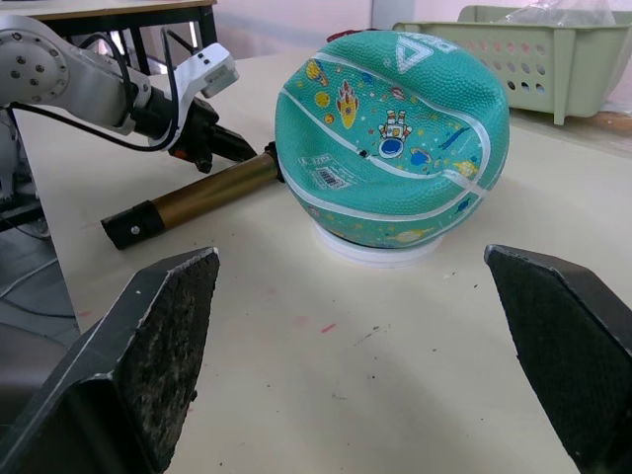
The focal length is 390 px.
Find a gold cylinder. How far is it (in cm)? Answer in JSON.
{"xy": [209, 193], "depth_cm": 36.9}
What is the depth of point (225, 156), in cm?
42.6
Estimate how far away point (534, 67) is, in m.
0.483
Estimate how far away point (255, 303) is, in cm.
27.7
